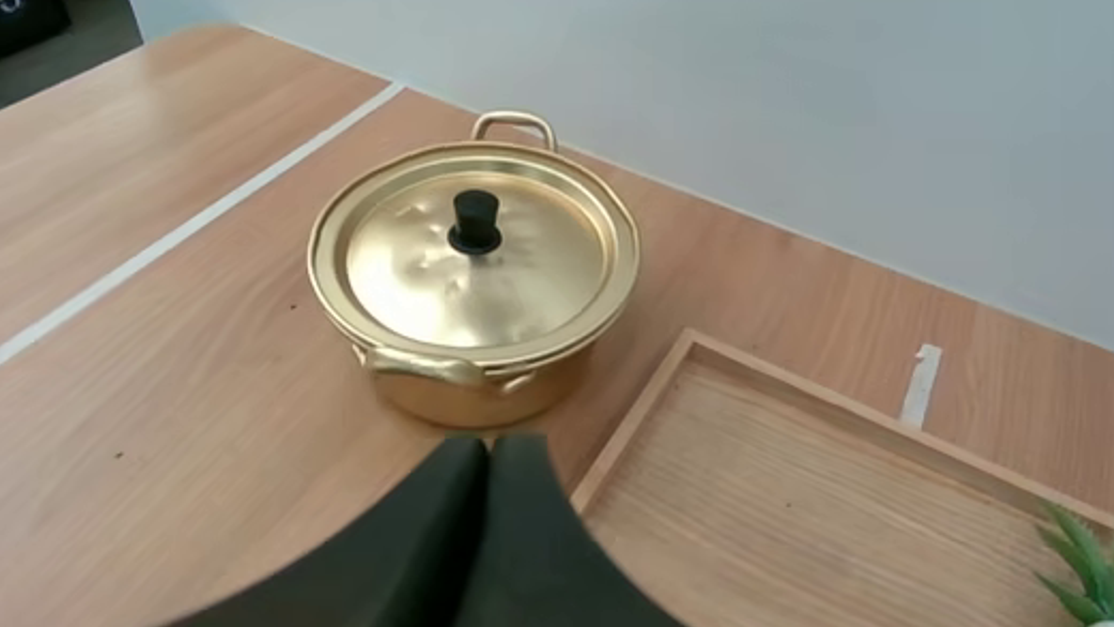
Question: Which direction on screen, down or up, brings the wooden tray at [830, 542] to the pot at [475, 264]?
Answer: Up

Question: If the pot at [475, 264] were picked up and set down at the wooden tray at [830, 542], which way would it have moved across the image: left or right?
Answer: Right

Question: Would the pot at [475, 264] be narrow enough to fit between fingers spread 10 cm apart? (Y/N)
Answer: N

